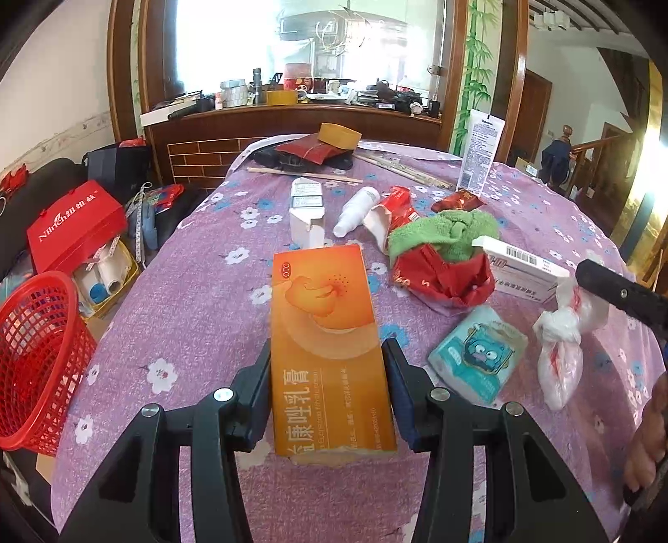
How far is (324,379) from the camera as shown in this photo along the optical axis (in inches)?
3.65

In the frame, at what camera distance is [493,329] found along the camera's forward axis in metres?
0.165

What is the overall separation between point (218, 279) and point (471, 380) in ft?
0.708

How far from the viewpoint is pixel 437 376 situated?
0.515ft

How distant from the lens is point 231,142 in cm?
80.2

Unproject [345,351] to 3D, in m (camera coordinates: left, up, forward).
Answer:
(-0.005, -0.032, 0.101)

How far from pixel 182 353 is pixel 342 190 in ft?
1.001

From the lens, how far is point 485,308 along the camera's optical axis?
0.590 feet

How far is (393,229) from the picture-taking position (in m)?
0.245

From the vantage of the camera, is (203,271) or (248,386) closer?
(248,386)

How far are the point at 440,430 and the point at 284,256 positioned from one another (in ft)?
0.343

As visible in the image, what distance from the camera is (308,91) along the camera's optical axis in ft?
2.686

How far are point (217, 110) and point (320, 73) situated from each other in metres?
0.409

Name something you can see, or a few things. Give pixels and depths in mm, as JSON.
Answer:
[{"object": "white bottle", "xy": [357, 211], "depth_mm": 279}, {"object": "teal tissue pack", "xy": [479, 353], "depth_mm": 150}, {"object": "red pack", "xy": [395, 211], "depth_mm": 243}, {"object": "green cloth", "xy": [449, 232], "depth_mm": 221}, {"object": "white tube", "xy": [481, 152], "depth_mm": 330}, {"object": "worktop", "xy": [200, 301], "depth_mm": 194}]

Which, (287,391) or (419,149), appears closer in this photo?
(287,391)

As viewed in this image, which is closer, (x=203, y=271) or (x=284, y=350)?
(x=284, y=350)

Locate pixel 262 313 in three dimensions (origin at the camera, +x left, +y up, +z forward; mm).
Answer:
(56, -32, 193)

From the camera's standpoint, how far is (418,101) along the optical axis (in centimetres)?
70.5
